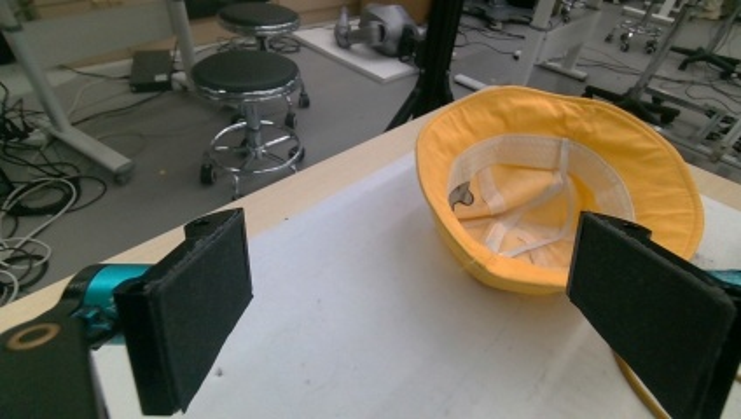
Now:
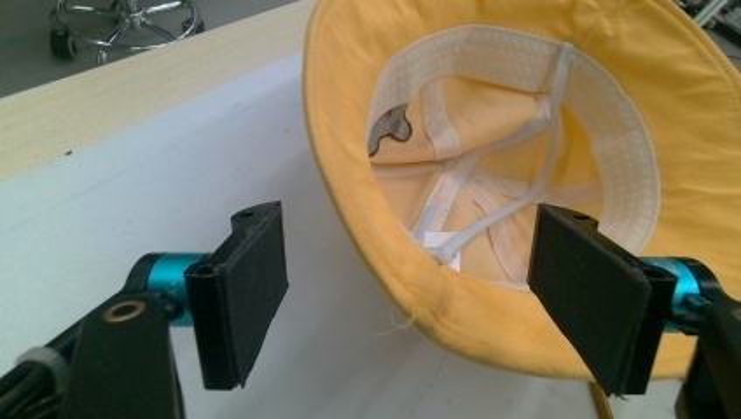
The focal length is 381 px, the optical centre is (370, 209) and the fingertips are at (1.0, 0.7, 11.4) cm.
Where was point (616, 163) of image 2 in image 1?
[610, 206]
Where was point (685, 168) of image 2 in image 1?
[648, 202]
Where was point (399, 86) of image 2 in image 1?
[463, 171]
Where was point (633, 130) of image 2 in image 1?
[616, 184]
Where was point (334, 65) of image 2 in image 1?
[428, 161]
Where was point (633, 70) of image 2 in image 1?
[609, 149]
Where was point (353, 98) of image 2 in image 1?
[439, 177]
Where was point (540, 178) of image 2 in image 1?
[566, 224]
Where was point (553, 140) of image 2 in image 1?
[569, 197]
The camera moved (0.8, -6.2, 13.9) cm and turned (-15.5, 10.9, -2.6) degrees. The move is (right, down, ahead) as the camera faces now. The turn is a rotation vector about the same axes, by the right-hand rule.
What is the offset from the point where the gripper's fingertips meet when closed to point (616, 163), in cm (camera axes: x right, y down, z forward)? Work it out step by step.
Same point in image 1: (610, 206)
Lens distortion: small
With the camera's turn undone = (610, 206) rotated by (15.5, -10.9, 2.6) degrees = (527, 114)
Disparity in x = 527 - 616 = -89 px
Pixels from centre = 527 - 370 = 157 px
Depth = (focal length * move right - pixels from centre * move ahead) / disparity = (381 * 0.8 - 157 * 13.9) / (-89) = (304.8 - 2182.3) / (-89) = -1877.5 / (-89) = 21.1 cm
Right of the camera = (x - centre x) * depth / focal length = (616 - 370) * 21.1 / 381 = 13.6 cm
Down from the camera = (y - centre y) * depth / focal length = (163 - 209) * 21.1 / 381 = -2.5 cm
From the fingertips = (right, down, depth) - fingertips = (13.6, -2.5, 21.1) - (1.0, 0.7, 11.4) = (12.6, -3.2, 9.7) cm
Would closing now pinch that exact spot? no
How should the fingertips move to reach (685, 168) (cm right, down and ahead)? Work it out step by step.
Same point in image 1: (648, 202)
Lens distortion: small
With the camera's turn undone = (648, 202) rotated by (15.5, -10.9, 2.6) degrees = (559, 113)
Disparity in x = 559 - 685 = -126 px
Pixels from centre = 559 - 370 = 189 px
Depth = (focal length * move right - pixels from centre * move ahead) / disparity = (381 * 0.8 - 189 * 13.9) / (-126) = (304.8 - 2627.1) / (-126) = -2322.3 / (-126) = 18.4 cm
Right of the camera ~ 15.4 cm
Down from the camera ~ -2.0 cm
From the fingertips = (right, down, depth) - fingertips = (15.4, -2.0, 18.4) - (1.0, 0.7, 11.4) = (14.4, -2.7, 7.0) cm
Would closing now pinch that exact spot? no
